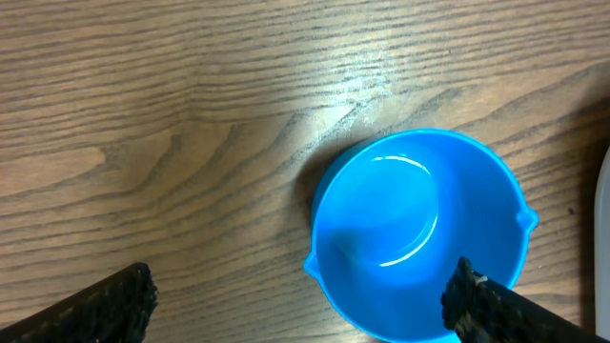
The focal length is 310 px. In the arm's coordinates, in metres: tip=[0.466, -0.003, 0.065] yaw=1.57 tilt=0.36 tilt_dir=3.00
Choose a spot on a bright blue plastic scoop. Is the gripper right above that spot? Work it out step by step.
Bright blue plastic scoop: pixel (420, 205)
Going straight down, the gripper lands at: (297, 222)
Error right in the picture ≈ 0.065 m
Error up in the picture ≈ 0.010 m
Picture right, in the arm's axes = (cos(yaw), sin(yaw)) = (cos(1.57), sin(1.57)) = (0.001, 1.000)
Picture up, in the arm's axes = (-sin(yaw), cos(yaw)) = (-1.000, 0.001)
Move = error right × picture right + error up × picture up = 0.065 × (0.001, 1.000) + 0.010 × (-1.000, 0.001) = (-0.010, 0.065) m
Goal = tip + move = (0.466, -0.003) + (-0.010, 0.065) = (0.456, 0.062) m
Length of the move = √((-0.010)² + 0.065²) = 0.066 m
Lined up (within 0.02 m)? 0.066 ≥ 0.02, so no
